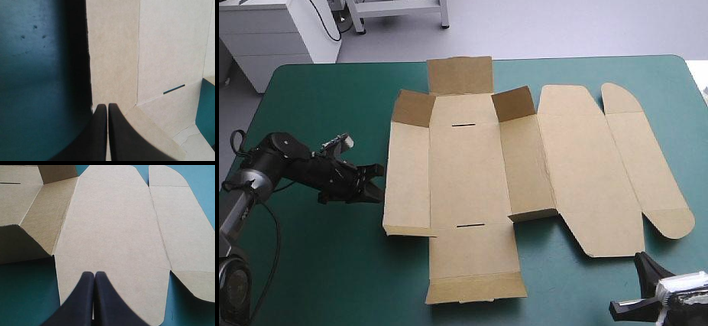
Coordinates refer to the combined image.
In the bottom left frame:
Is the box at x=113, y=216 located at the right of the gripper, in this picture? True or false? True
